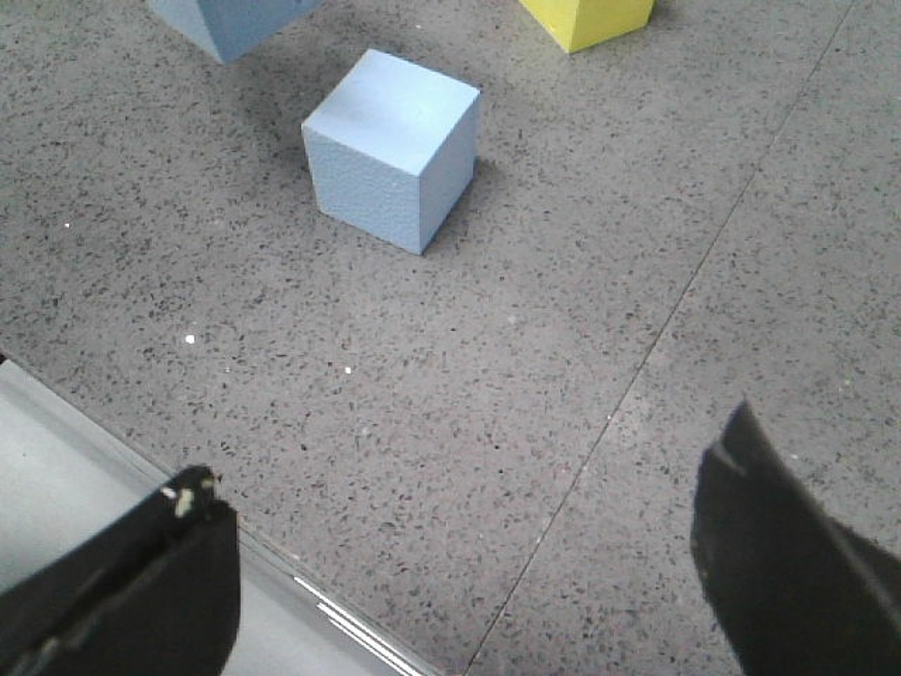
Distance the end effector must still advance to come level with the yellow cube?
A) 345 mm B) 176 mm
A

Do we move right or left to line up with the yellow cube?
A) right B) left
A

